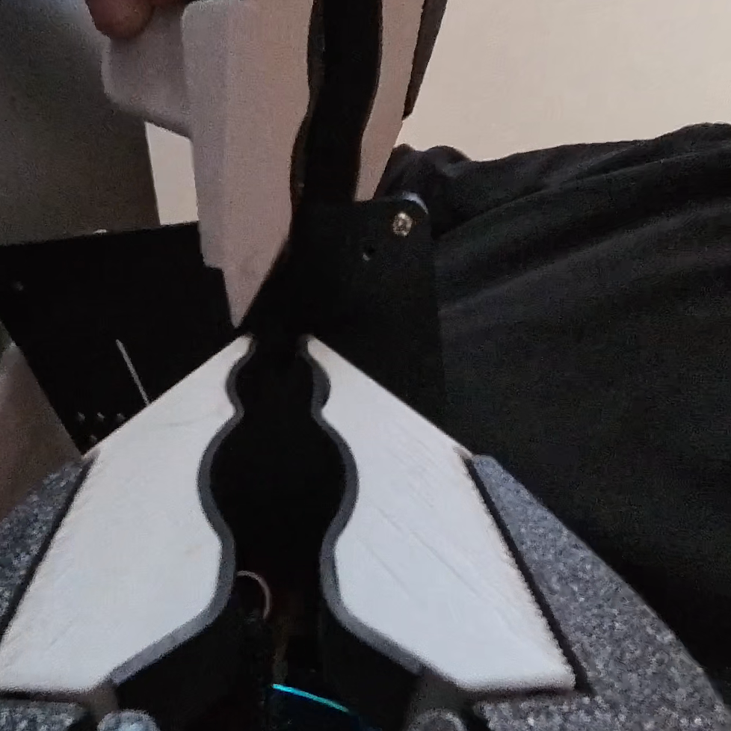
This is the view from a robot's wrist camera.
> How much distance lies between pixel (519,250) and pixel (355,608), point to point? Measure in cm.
Close to 31.2 cm.
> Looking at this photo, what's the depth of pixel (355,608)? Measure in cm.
The camera is 7.1 cm from pixel (355,608).
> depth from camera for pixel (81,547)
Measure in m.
Its depth is about 0.074 m.
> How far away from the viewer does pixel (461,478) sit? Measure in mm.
Pixel (461,478) sits about 93 mm away.
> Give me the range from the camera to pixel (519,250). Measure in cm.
Its depth is about 35.7 cm.
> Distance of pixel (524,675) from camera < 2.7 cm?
no
